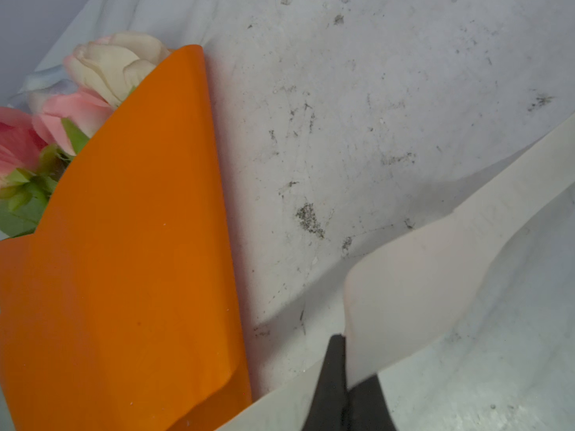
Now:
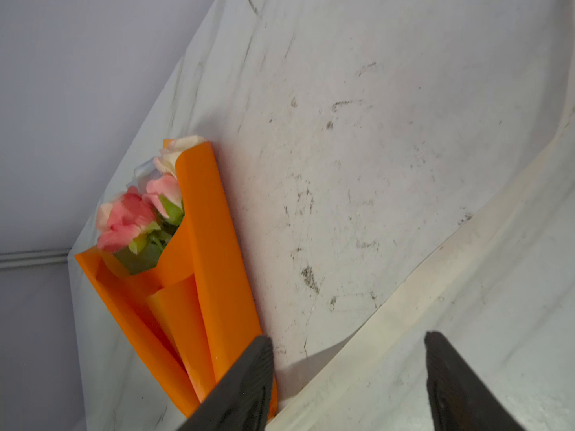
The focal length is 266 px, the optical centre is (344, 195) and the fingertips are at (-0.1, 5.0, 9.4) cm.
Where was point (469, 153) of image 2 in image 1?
[536, 24]
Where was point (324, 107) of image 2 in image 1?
out of view
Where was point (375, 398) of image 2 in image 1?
[417, 369]
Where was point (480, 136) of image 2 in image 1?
[549, 2]
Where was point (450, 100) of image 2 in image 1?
out of view
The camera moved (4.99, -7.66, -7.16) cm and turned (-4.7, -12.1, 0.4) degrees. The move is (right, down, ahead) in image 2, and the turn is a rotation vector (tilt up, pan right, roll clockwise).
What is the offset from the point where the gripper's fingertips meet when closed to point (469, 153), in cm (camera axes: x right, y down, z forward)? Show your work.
In image 1: (536, 24)
Lens distortion: small
Without the rotation = (536, 24) rotated by (4.7, 12.1, -0.4) degrees = (656, -54)
Disparity in y = -54 − 153 = -207 px
Pixels from centre = -54 − 195 = -249 px
Depth = (focal length × move down − pixels from centre × move ahead) / disparity = (266 × (-7.66) − (-249) × (-7.16)) / (-207) = (-2037.56 − 1782.84) / (-207) = -3820.4 / (-207) = 18.5 cm
Right of the camera = (x − centre x) × depth / focal length = (469 − 344) × 18.5 / 266 = 8.7 cm
Down from the camera = (y − centre y) × depth / focal length = (153 − 195) × 18.5 / 266 = -2.9 cm
From the fingertips = (right, down, depth) − fingertips = (8.7, -2.9, 18.5) − (-0.1, 5.0, 9.4) = (8.8, -7.9, 9.1) cm
Between the fingers? no
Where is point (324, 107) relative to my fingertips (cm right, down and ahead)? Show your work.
In image 1: out of view, so can't triangulate
Estimated depth ≈ 26.2 cm
Right of the camera ≈ -2.0 cm
Down from the camera ≈ -8.1 cm
From the fingertips = (right, down, depth) − fingertips = (-2.0, -8.1, 26.2) − (-0.1, 5.0, 9.4) = (-1.9, -13.1, 16.8) cm
Between the fingers? no
